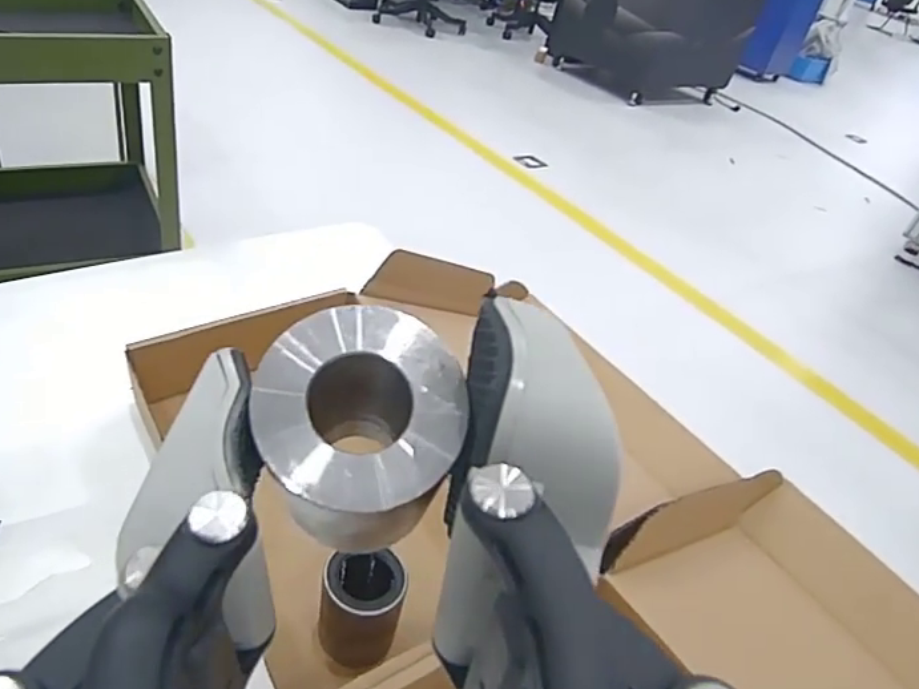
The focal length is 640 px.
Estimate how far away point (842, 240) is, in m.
2.38
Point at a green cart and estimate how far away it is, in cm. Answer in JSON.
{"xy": [13, 230], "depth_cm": 104.7}
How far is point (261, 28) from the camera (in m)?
3.46
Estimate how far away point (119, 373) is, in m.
0.58
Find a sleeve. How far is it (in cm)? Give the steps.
Location: (359, 608)
Endpoints: (320, 605), (399, 614)
Size in pixels = √((399 − 320)² + (614 − 605)²) = 80 px
True size ≈ 4.7 cm
Distance = focal length × true size / size in pixels = 640 × 4.7 / 80 = 37.6 cm
